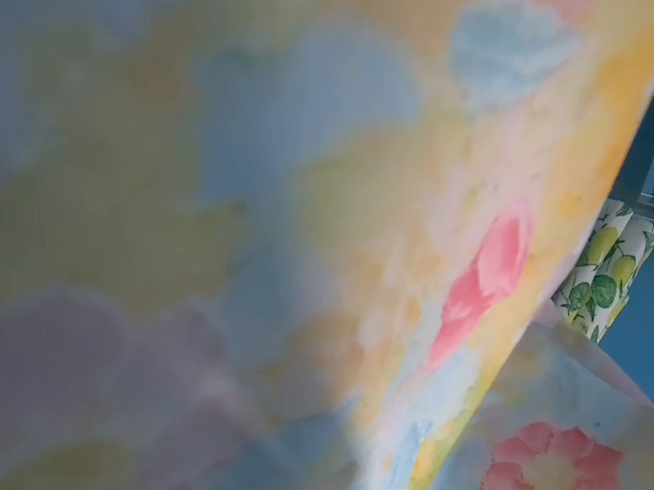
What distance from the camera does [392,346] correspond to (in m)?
0.089

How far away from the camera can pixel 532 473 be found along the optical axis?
151 mm

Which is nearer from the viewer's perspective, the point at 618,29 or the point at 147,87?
the point at 147,87

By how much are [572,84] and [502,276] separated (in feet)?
0.132

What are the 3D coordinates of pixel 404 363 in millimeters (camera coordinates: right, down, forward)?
(17, 25, 96)

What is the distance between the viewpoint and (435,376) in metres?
0.109

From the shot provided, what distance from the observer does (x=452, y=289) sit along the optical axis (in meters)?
0.093

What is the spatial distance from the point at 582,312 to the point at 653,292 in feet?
1.322

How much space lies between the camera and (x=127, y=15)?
0.144ft

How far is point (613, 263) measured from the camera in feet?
1.014

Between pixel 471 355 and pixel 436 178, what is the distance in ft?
0.219

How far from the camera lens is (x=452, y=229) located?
82 mm

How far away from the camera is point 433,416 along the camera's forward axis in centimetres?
12.2

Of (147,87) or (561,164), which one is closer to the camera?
(147,87)

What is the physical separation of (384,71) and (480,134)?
0.078ft

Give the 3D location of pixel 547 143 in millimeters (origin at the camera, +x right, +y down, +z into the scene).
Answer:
(41, -17, 87)

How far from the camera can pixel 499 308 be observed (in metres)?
0.115

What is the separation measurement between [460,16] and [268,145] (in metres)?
0.029

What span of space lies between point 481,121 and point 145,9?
49 mm

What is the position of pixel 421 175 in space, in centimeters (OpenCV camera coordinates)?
(1.4, -0.9, 6.9)

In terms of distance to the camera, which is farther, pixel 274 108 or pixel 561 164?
pixel 561 164
